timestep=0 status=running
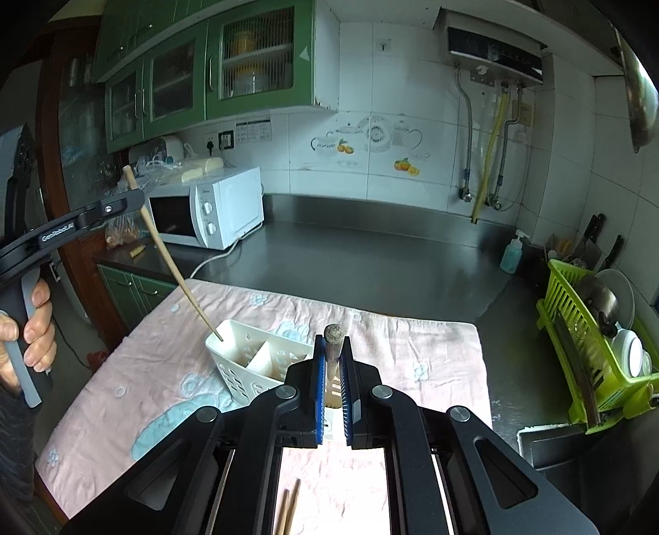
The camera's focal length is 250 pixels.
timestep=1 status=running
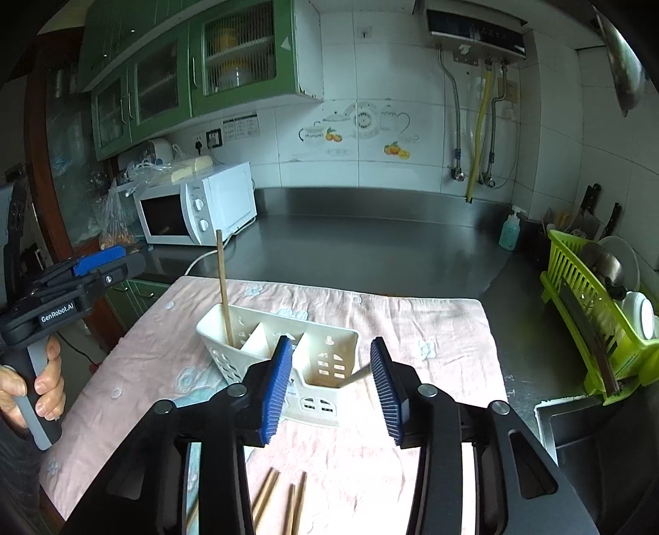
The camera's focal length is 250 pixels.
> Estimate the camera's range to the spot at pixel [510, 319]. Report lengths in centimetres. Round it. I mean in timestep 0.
56 cm.
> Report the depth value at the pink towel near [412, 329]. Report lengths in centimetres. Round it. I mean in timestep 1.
46 cm.
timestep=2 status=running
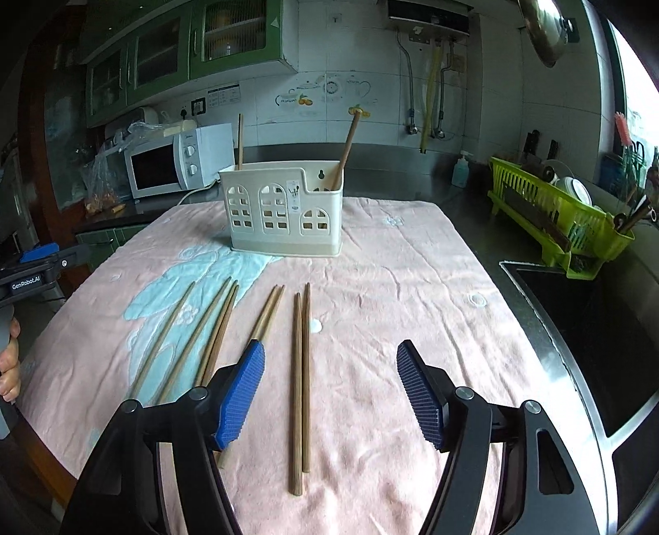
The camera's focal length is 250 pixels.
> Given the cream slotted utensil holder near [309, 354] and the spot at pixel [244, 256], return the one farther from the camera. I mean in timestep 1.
The spot at pixel [244, 256].
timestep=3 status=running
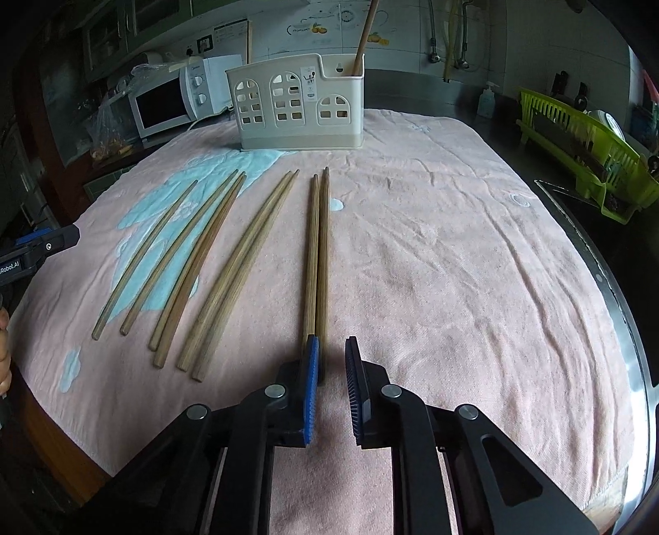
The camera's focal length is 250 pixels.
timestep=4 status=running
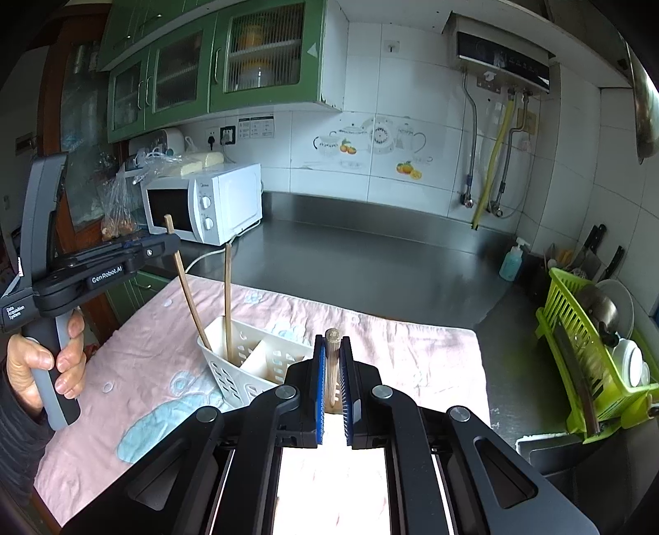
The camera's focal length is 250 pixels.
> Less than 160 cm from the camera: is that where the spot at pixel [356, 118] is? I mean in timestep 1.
Yep.
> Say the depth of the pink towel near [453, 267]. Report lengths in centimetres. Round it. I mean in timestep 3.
17 cm.
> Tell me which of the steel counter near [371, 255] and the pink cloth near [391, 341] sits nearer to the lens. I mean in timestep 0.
The pink cloth.
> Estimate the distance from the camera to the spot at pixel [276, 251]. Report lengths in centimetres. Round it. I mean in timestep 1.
78 cm.
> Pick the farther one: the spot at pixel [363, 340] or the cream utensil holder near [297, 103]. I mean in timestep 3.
The cream utensil holder near [297, 103].
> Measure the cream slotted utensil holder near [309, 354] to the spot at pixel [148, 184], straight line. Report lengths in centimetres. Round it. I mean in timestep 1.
92 cm.
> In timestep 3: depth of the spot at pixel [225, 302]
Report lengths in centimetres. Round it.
16 cm.
